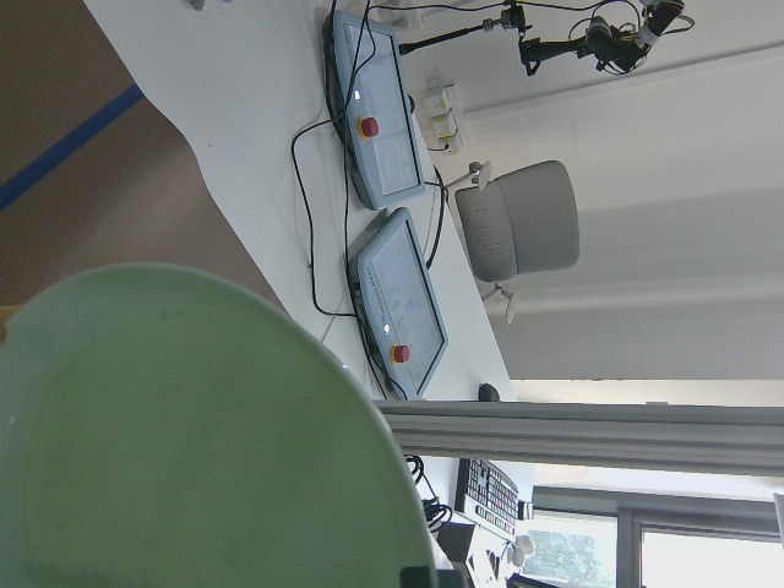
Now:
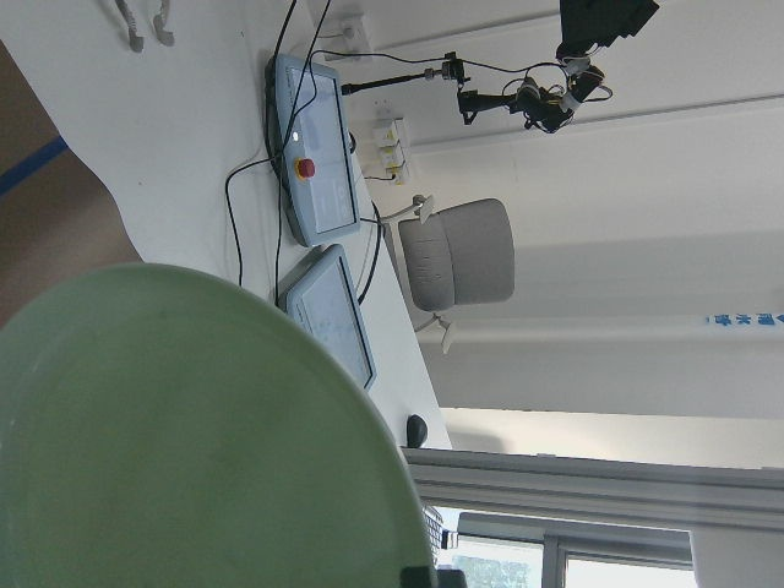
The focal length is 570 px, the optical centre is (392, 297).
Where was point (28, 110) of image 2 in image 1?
[104, 56]
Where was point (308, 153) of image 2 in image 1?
[370, 112]
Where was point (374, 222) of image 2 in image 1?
[436, 185]
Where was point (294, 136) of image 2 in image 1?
[356, 95]
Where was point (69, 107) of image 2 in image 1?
[138, 67]
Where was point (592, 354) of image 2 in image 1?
[664, 319]
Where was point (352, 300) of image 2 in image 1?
[420, 265]
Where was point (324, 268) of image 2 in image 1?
[391, 232]
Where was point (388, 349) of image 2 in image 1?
[457, 317]
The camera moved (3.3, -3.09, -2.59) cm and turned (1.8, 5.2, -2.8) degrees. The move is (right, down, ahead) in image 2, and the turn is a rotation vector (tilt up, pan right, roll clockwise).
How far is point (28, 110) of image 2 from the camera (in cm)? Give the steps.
In image 1: (104, 56)
Lens distortion: small
Without the rotation = (104, 56) rotated by (-1.8, -5.2, 2.8) degrees = (53, 50)
Parallax in y = 50 − 110 = -60 px
Pixels from centre = 50 − 297 = -247 px
Depth = (focal length × move down − pixels from centre × move ahead) / parallax = (570 × (-3.09) − (-247) × (-2.59)) / (-60) = (-1761.3 − 639.73) / (-60) = -2401.03 / (-60) = 40.0 cm
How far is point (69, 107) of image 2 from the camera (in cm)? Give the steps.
In image 1: (138, 67)
Lens distortion: small
Without the rotation = (138, 67) rotated by (-1.8, -5.2, 2.8) degrees = (89, 64)
Parallax in y = 64 − 107 = -43 px
Pixels from centre = 64 − 297 = -233 px
Depth = (focal length × move down − pixels from centre × move ahead) / parallax = (570 × (-3.09) − (-233) × (-2.59)) / (-43) = (-1761.3 − 603.47) / (-43) = -2364.77 / (-43) = 55.0 cm
